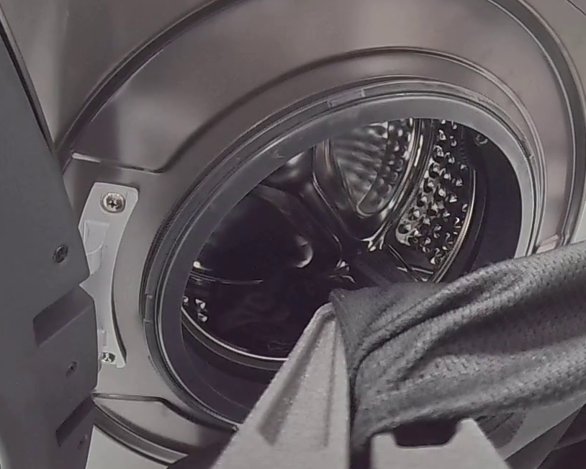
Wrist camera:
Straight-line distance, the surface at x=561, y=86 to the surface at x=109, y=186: 0.32 m.
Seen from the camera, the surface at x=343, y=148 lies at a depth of 0.54 m.
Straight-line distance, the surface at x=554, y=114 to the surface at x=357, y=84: 0.19 m.
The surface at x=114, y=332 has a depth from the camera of 0.23 m.
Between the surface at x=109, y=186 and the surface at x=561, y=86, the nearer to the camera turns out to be the surface at x=109, y=186.
